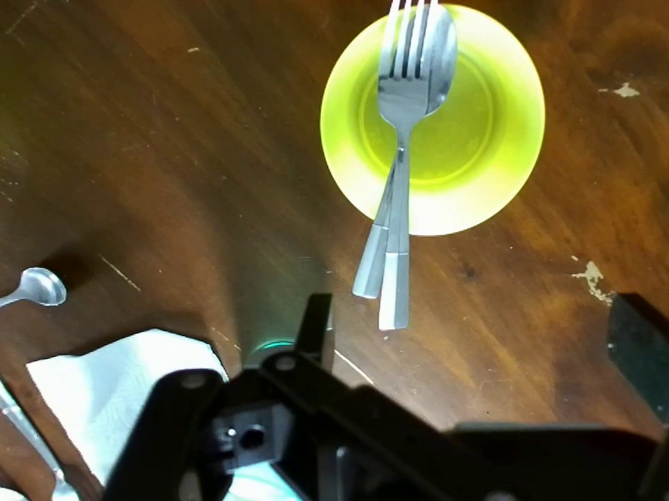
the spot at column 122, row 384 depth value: 411 millimetres
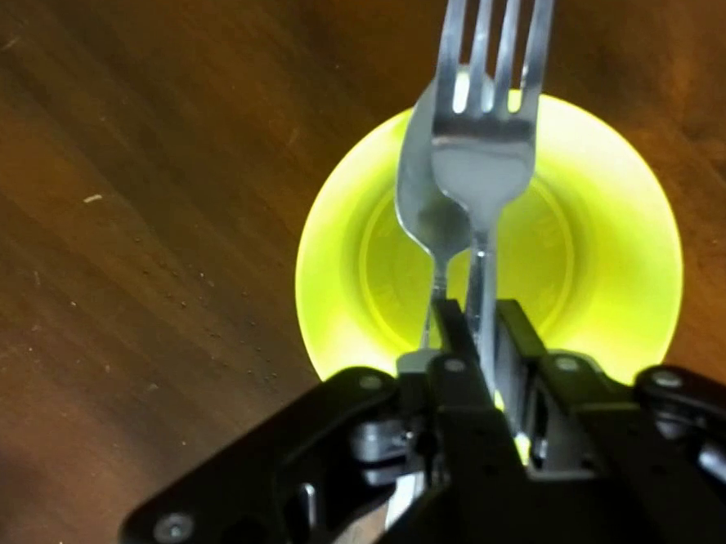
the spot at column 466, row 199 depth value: 165 millimetres
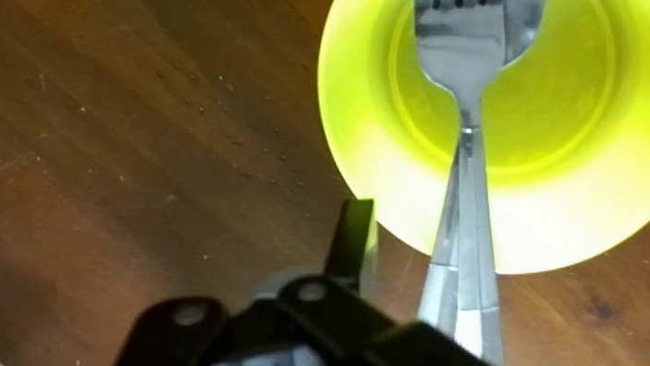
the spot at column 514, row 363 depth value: 281 millimetres
